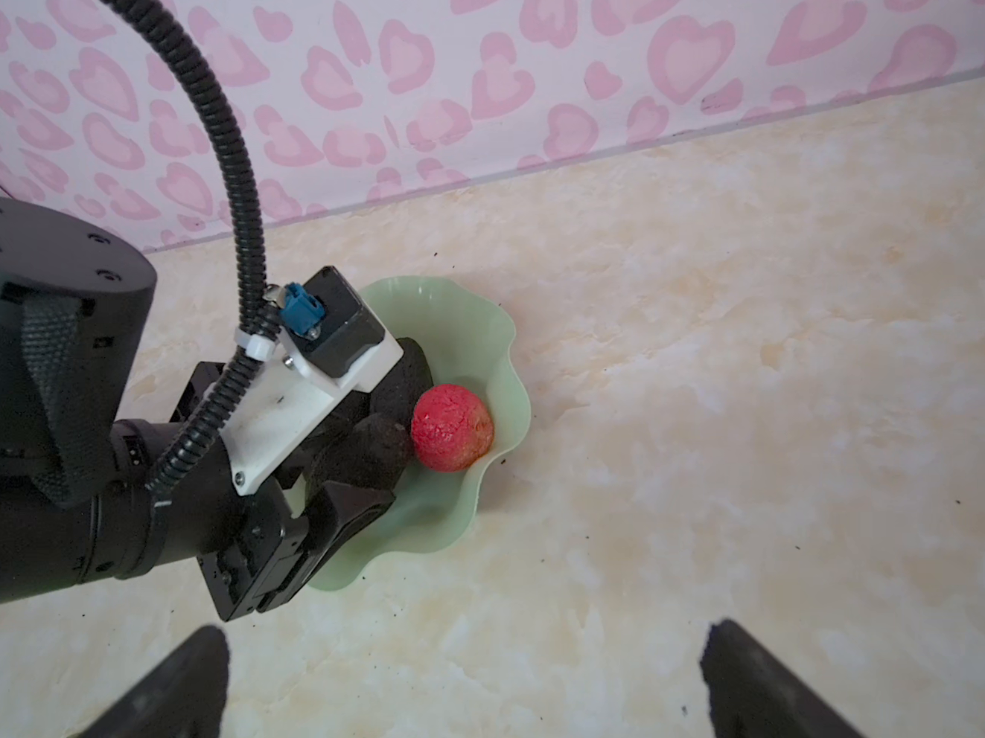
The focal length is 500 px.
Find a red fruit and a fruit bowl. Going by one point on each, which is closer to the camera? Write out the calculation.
Red fruit: pixel (453, 431), depth ≈ 32.0 cm
Fruit bowl: pixel (429, 310), depth ≈ 40.1 cm
Comparison: 32.0 < 40.1
Answer: red fruit
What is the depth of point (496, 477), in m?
0.36
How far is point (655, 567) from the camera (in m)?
0.29
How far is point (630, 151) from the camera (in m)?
0.50
